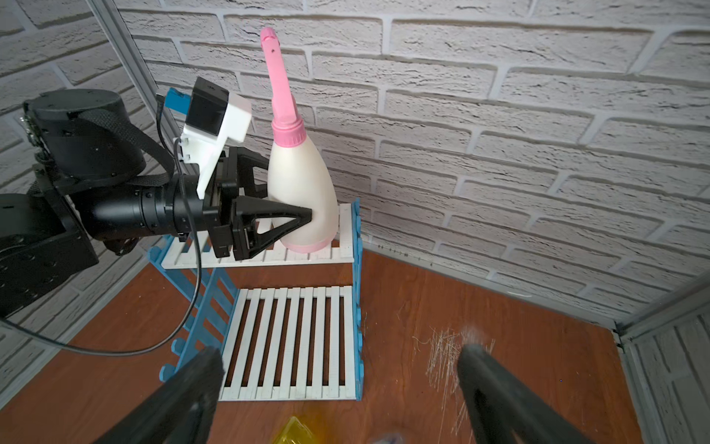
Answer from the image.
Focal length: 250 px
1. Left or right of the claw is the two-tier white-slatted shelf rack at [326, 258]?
left
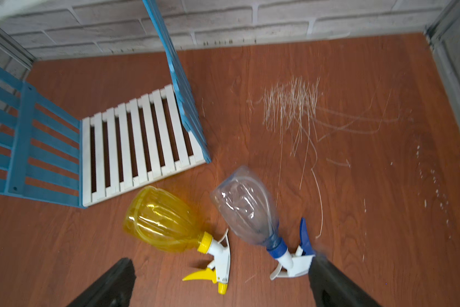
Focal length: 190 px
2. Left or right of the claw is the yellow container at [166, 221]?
left
